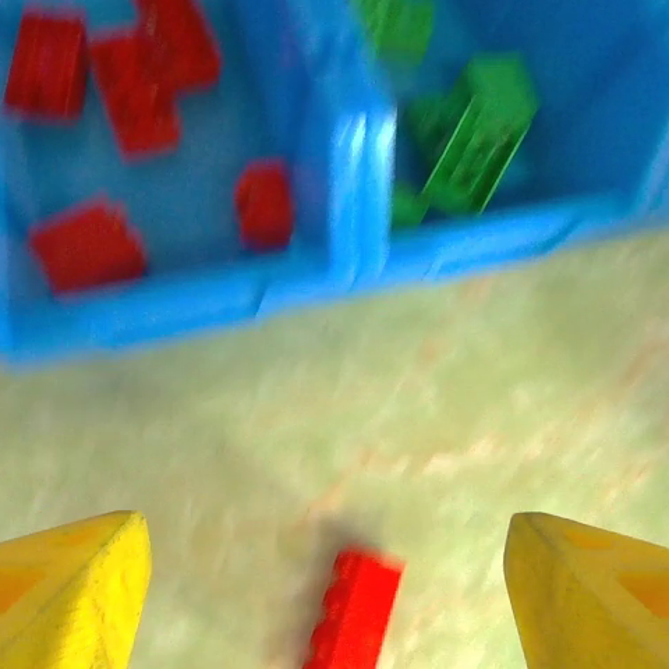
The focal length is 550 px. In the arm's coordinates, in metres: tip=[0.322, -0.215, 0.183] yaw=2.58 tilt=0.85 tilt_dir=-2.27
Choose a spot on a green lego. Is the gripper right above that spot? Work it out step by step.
Green lego: pixel (399, 27)
Where the gripper would land: (272, 514)
Offset right in the image ~ 0.062 m
Offset up in the image ~ 0.275 m
Image right, in the arm's axes = (cos(yaw), sin(yaw)) = (cos(2.58), sin(2.58)) = (-0.846, 0.533)
Image up, in the arm's axes = (-sin(yaw), cos(yaw)) = (-0.533, -0.846)
Move = offset right * image right + offset up * image up = 0.062 * (-0.846, 0.533) + 0.275 * (-0.533, -0.846) = (-0.199, -0.200) m
Goal = tip + move = (0.322, -0.215) + (-0.199, -0.200) = (0.123, -0.415) m
Distance to move = sqrt((-0.199)**2 + (-0.200)**2) = 0.282 m
Lined up (within 0.02 m)? 0.282 >= 0.02, so no
